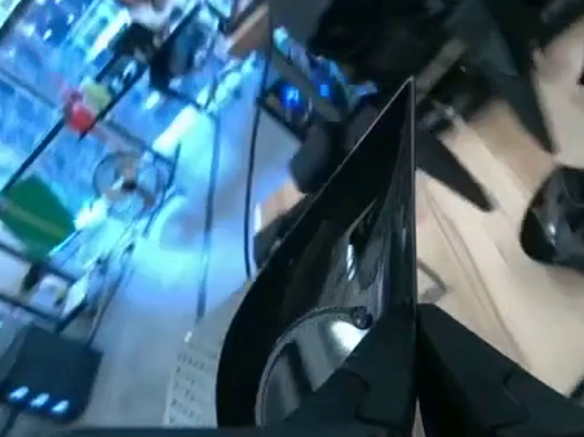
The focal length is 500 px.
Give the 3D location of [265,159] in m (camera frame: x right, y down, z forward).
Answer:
(-0.154, -0.379, 3.311)

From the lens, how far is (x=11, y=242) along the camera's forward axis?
13.418ft

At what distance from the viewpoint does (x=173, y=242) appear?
3.68m

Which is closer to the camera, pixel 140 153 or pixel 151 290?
pixel 151 290

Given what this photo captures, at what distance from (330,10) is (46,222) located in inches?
177.33

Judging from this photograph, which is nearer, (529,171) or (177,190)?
(529,171)

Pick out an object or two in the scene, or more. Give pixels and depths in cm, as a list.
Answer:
- thin glossy plate (338, 300): 15.2 cm

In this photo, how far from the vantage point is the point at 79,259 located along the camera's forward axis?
4.30 m

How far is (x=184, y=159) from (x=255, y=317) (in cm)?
465.5

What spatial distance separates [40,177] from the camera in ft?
14.88

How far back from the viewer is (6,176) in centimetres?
462.8

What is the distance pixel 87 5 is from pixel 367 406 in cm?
474.8

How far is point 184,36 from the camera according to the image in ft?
13.85

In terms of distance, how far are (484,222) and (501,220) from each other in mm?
19

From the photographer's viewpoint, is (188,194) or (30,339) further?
(188,194)

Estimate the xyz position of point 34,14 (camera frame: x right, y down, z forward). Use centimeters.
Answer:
(-193.8, -155.7, 422.6)

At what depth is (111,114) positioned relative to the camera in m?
4.47

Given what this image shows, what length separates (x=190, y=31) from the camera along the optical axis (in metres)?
4.21
